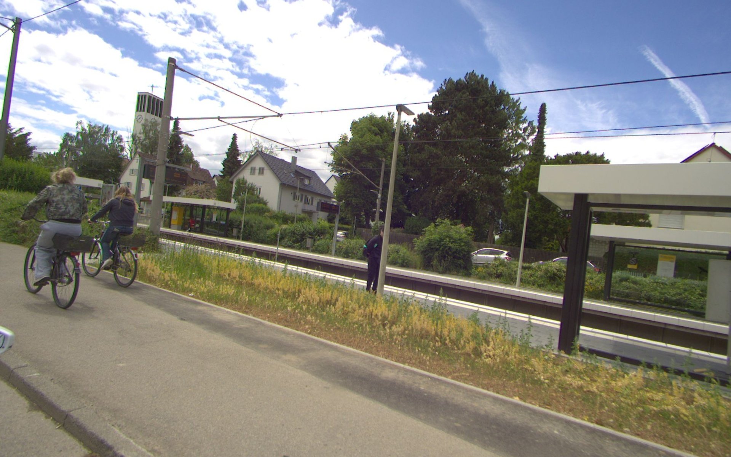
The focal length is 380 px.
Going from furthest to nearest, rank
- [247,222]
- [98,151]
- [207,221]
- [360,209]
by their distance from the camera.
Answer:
[98,151] > [360,209] > [207,221] > [247,222]

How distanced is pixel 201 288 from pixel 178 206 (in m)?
33.8

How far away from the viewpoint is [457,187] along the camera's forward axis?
3136cm

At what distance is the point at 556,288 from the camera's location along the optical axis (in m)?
16.7

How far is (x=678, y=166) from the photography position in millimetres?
4947

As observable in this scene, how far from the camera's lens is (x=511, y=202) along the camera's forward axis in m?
26.5

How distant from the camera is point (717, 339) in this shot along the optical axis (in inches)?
463

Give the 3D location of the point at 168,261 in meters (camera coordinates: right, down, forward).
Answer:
(-4.91, 0.55, 9.26)

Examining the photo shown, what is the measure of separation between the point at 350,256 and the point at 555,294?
39.6 ft

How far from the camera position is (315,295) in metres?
7.00

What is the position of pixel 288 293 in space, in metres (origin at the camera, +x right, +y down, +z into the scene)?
(-1.59, 1.08, 7.63)

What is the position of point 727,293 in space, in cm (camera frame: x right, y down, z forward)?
(503, 73, 524)

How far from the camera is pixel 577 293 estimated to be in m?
5.59

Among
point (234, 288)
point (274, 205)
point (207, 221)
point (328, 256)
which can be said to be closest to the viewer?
point (234, 288)

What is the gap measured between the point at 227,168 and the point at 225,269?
2669 inches

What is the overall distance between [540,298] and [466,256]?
6.28 m

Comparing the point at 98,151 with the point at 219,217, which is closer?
the point at 219,217

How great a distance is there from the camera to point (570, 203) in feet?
22.4

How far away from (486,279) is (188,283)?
14.7m

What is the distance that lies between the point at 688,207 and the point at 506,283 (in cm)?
1344

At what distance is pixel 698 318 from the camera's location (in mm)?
13106

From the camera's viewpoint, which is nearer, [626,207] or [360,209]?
[626,207]

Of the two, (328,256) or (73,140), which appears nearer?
(328,256)
